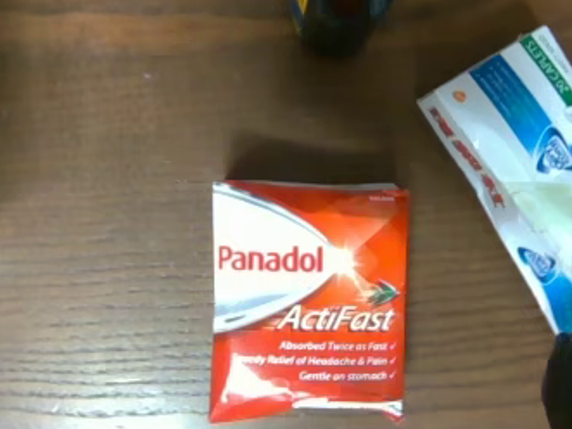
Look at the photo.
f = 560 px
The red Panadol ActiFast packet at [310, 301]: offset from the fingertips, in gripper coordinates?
right 1.5 cm / down 5.1 cm / forward 8.7 cm
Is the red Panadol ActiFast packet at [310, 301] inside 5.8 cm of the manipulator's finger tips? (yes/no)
no
